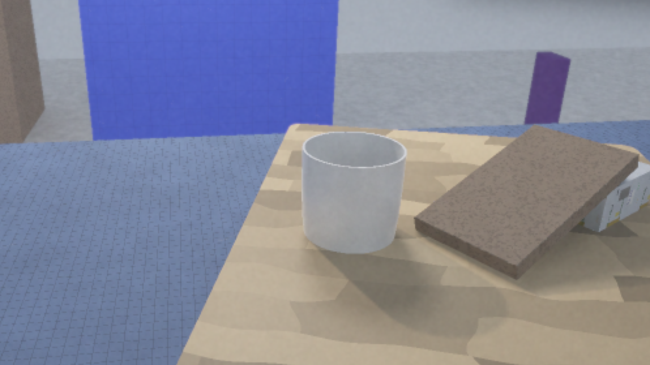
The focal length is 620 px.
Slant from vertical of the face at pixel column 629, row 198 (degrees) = 0
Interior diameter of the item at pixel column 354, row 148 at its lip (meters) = 0.071
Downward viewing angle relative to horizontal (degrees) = 24
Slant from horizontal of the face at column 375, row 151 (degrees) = 90
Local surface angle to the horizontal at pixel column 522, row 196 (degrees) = 17
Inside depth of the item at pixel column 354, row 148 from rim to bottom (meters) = 0.059
